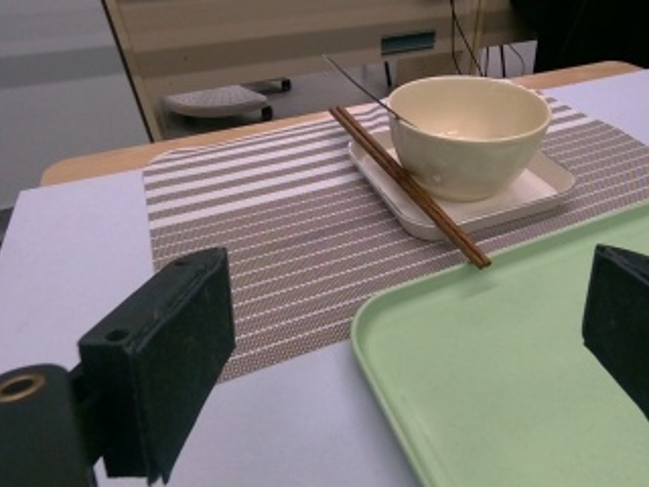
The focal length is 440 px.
Operator: 4.2 centimeters wide hole, the bowl seen at (469, 118) pass or not
Return JSON.
Robot: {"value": false}
Operator: How far away from the viewer does the bowl seen at (469, 118) sit, in centimeters? No need to be exact. Return JSON.
Robot: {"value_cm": 38}
